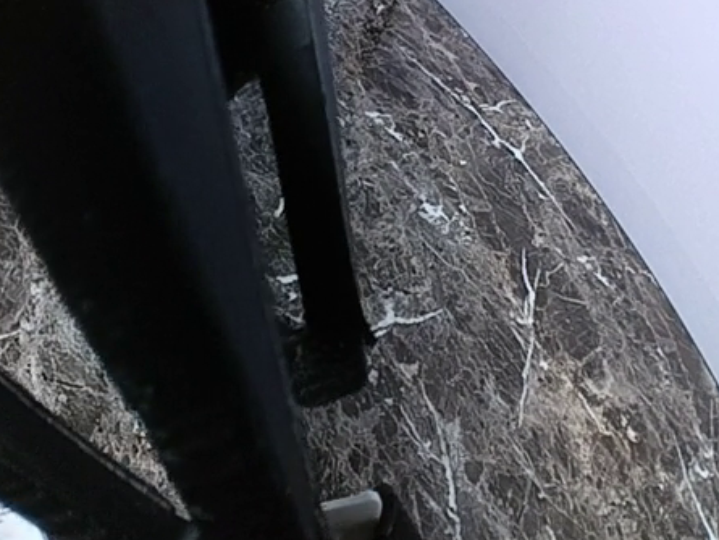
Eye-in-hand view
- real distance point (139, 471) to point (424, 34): 57.8 cm
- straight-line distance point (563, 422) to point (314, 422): 20.5 cm
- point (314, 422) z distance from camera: 33.7 cm
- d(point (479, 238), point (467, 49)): 31.4 cm
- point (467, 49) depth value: 66.3 cm
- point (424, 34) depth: 64.0 cm
